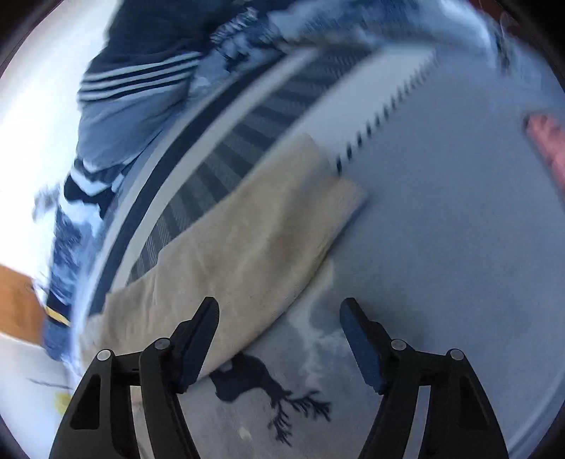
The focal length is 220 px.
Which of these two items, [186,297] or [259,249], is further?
[186,297]

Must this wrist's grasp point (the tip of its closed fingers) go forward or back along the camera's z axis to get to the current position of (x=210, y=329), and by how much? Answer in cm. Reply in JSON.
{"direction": "back", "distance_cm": 3.3}

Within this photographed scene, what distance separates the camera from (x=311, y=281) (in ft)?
0.421

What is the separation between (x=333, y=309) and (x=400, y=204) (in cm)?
7.4

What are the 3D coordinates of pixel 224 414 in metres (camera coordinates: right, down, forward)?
(-0.043, 0.134, 0.125)

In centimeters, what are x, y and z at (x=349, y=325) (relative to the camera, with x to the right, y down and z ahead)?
(3.3, 4.0, 9.5)

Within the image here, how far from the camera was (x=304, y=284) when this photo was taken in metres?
0.128

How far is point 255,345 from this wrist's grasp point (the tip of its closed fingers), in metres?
0.036

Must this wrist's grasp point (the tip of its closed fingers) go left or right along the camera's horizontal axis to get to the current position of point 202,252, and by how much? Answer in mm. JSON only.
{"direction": "left", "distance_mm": 64}

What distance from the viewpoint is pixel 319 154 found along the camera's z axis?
0.499ft

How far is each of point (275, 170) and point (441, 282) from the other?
0.139 m

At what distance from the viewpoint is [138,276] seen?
0.798 feet

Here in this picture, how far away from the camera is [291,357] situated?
119 millimetres

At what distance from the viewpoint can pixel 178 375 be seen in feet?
0.199

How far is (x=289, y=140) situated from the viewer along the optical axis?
178 mm

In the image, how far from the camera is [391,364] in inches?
2.46

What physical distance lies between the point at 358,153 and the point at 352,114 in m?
0.046

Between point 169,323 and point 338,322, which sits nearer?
point 338,322

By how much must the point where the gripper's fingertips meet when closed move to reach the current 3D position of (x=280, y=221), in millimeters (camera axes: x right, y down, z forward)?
(-1, -50, 10)

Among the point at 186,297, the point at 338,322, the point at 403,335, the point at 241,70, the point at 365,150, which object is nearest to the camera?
the point at 403,335

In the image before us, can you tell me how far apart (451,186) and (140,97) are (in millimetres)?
472

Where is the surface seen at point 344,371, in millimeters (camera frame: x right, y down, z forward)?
(36, 72, 101)

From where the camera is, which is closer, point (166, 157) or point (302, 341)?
point (302, 341)

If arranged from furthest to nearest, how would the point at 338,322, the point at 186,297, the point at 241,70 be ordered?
the point at 241,70
the point at 186,297
the point at 338,322

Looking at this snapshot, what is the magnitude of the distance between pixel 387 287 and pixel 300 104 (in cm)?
18.9

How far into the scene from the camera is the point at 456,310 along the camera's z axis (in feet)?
0.266

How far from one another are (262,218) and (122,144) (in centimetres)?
43.7
